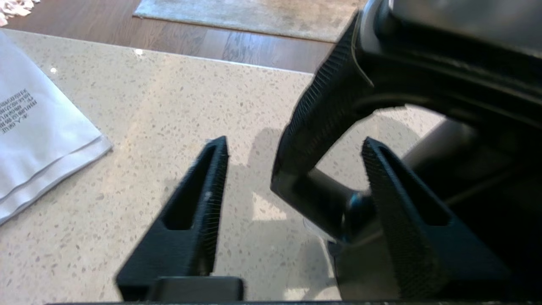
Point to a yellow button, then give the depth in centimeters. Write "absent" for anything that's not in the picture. absent
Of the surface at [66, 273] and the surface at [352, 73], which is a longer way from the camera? surface at [66, 273]
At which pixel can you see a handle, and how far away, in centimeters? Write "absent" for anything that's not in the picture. [321, 126], 10 centimetres
